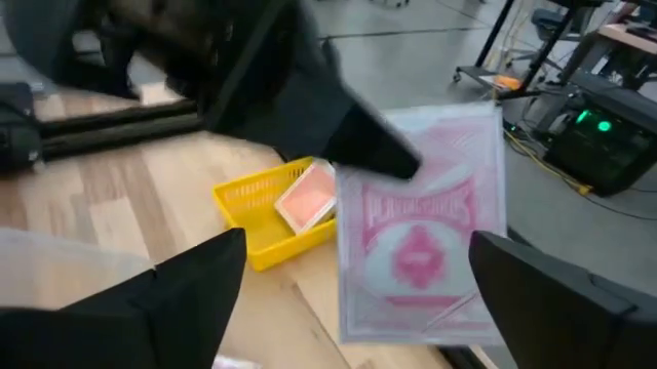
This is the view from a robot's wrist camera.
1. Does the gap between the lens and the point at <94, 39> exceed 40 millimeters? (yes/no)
Yes
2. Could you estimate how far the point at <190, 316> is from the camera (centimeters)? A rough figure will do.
7 centimeters
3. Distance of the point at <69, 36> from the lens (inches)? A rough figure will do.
3 inches
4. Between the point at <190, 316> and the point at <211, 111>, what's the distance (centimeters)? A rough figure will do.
7 centimeters
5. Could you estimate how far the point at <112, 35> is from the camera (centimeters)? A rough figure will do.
9 centimeters
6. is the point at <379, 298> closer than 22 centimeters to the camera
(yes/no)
Yes
